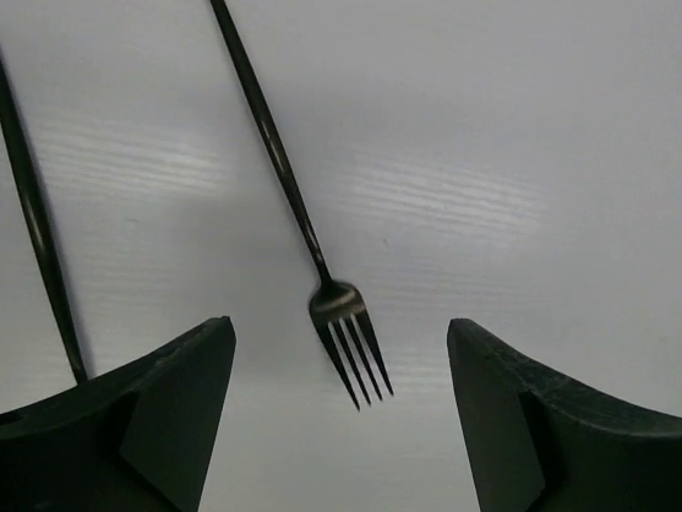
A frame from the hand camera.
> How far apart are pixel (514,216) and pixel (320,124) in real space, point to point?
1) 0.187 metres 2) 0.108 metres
2
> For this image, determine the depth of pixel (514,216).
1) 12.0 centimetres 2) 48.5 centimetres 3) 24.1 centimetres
3
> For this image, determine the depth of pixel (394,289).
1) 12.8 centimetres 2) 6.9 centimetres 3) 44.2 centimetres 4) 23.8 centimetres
4
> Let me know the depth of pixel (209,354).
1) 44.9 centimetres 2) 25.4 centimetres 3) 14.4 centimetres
3
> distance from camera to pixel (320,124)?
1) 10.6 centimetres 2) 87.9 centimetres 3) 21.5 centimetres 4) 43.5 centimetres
3
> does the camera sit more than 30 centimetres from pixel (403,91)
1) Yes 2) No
2
